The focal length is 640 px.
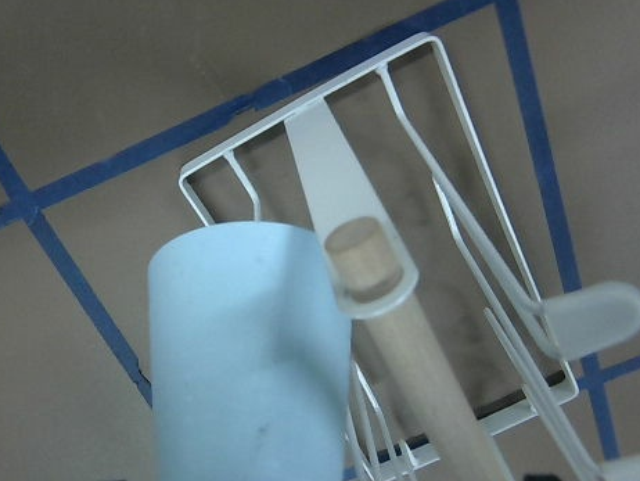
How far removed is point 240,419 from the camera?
0.188 m

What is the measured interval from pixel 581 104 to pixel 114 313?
0.255 metres

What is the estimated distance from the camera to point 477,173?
32.6 centimetres

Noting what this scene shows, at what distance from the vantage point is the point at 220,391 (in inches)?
7.52

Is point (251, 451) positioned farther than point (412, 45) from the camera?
No

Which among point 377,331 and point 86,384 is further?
point 86,384

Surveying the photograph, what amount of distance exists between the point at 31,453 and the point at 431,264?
25.5cm

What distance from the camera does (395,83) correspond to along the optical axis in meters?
0.301

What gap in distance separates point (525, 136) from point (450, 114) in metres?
0.041

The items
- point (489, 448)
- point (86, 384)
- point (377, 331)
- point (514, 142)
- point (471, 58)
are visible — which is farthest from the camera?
point (86, 384)

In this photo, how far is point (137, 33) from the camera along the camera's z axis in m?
0.278

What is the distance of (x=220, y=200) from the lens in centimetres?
31.2

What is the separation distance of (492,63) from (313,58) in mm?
83

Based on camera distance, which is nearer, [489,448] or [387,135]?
[489,448]

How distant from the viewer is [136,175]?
30.4 cm

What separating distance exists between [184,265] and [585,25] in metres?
0.217

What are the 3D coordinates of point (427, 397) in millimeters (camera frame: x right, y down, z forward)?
(26, 38, 158)

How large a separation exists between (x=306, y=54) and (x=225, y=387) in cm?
16.4

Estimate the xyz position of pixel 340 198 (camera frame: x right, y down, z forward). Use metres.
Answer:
(0.006, -0.012, 0.182)

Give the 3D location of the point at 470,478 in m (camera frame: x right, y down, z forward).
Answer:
(0.040, 0.064, 0.173)

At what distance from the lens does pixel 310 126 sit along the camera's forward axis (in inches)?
10.34

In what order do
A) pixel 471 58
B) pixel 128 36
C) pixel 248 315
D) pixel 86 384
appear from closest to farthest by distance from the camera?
pixel 248 315, pixel 128 36, pixel 471 58, pixel 86 384

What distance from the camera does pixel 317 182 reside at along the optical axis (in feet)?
0.671
